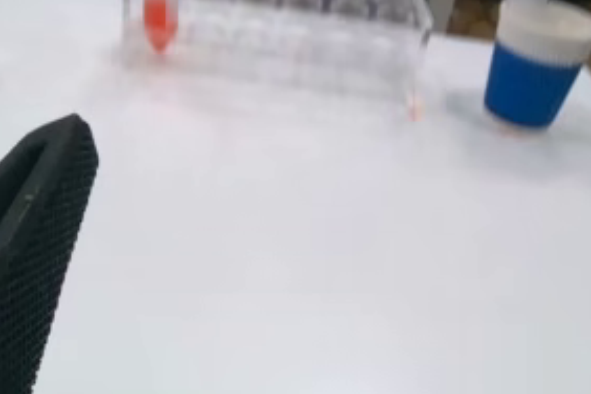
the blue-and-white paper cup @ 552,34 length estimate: 9.9 cm
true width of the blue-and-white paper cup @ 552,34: 6.5 cm
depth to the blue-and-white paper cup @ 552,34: 50.0 cm
